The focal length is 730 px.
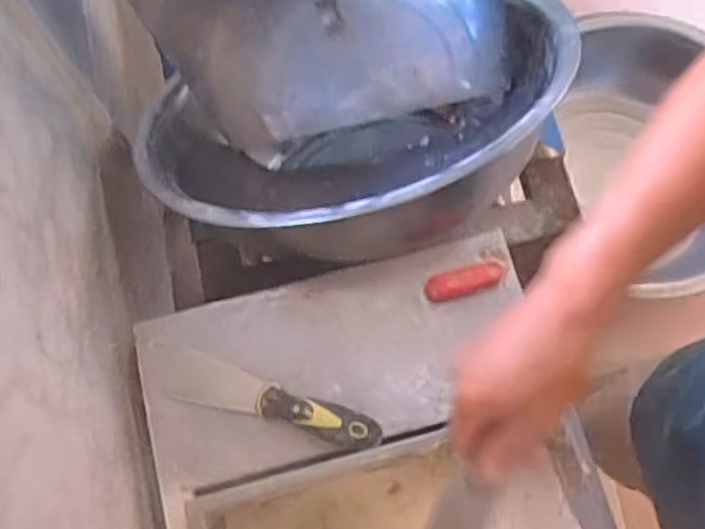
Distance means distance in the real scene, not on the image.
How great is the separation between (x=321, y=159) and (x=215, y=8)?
0.820 feet

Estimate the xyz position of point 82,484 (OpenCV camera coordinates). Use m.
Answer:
(-0.200, 0.163, 0.541)

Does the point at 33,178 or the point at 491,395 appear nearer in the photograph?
the point at 491,395

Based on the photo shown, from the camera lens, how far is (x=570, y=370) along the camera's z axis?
1.393 feet

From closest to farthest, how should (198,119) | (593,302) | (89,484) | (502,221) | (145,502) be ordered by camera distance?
(593,302), (89,484), (145,502), (198,119), (502,221)

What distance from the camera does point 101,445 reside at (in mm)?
601

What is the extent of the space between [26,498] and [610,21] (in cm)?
127.2

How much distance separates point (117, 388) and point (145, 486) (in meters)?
0.092

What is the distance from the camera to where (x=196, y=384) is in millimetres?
653

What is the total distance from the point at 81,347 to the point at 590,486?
1.402 feet

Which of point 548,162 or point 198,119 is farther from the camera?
point 548,162

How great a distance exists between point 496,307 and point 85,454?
0.371m

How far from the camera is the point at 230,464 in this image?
0.636m

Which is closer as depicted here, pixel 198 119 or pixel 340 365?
pixel 340 365

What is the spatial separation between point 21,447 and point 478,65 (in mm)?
595

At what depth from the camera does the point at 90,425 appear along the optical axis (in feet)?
1.925

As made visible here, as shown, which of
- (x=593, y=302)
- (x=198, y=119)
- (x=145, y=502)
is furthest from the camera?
(x=198, y=119)

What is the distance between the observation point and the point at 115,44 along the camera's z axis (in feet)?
2.898

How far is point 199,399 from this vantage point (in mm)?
649

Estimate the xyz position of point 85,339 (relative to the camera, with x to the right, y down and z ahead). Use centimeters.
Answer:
(-22.5, 6.3, 61.5)

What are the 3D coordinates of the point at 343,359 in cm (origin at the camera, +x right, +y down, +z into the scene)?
(-0.9, 8.6, 66.1)

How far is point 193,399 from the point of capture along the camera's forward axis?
650 millimetres

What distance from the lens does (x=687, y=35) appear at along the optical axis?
1.344 metres
